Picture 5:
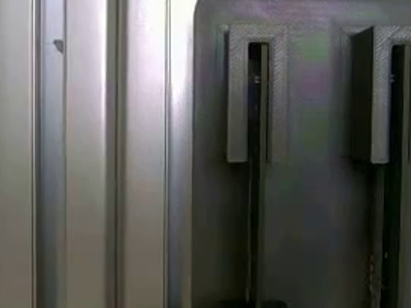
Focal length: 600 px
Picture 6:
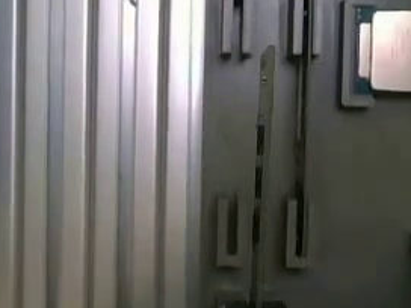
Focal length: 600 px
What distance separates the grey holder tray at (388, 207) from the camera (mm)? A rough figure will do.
From the lens, the grey holder tray at (388, 207) is about 329 mm away.
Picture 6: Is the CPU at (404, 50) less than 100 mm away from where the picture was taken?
nope
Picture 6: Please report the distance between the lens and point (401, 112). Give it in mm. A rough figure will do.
Seen from the camera, point (401, 112) lies at a depth of 325 mm.
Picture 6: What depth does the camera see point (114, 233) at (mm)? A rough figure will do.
The z-distance from the camera to point (114, 233) is 338 mm.
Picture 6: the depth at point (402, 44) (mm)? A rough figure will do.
Point (402, 44) is at a depth of 310 mm.
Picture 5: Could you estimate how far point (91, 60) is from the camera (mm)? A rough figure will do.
Measured from the camera, point (91, 60) is 178 mm away.
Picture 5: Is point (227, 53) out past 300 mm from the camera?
nope
